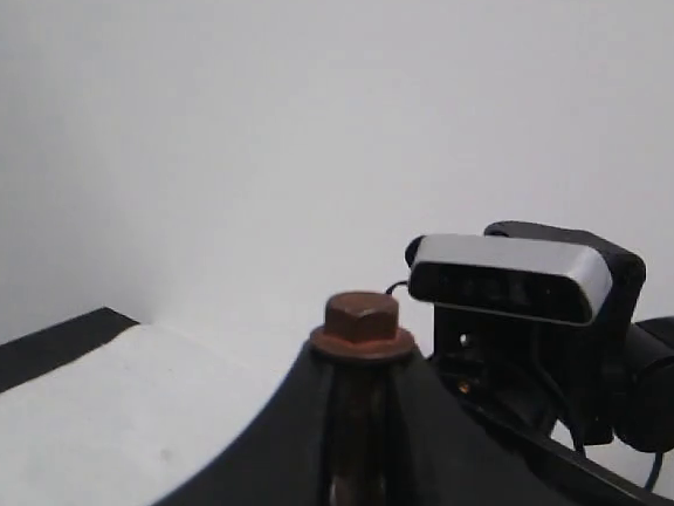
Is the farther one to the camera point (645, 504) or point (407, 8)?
point (407, 8)

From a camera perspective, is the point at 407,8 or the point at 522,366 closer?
the point at 522,366

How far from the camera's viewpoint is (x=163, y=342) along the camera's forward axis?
2.650 feet

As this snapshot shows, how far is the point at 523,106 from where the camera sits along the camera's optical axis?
1.880ft

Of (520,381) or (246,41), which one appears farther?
(246,41)

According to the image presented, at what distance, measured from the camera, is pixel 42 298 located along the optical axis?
35.36 inches

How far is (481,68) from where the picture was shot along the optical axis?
0.578 metres

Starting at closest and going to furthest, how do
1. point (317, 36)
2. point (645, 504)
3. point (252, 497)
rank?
point (252, 497) → point (645, 504) → point (317, 36)

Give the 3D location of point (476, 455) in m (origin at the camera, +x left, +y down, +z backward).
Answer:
(-0.018, 0.026, -0.078)

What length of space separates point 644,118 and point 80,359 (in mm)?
679

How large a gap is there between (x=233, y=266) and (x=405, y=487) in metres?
0.695

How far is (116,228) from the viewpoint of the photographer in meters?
0.816

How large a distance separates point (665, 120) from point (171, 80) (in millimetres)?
554

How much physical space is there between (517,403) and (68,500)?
1.504 ft

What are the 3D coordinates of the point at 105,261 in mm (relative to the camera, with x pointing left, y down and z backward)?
(330, 12, -839)

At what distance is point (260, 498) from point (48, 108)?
2.836ft

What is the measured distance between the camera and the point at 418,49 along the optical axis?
1.955 ft

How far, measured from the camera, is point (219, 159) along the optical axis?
726 mm

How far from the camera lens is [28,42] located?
0.787m

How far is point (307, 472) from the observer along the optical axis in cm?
7.4

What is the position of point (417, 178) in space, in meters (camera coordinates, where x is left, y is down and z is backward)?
(-0.089, -0.083, -0.637)

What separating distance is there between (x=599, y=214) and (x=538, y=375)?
1.259ft

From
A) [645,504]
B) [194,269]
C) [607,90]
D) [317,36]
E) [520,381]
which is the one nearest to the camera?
[645,504]
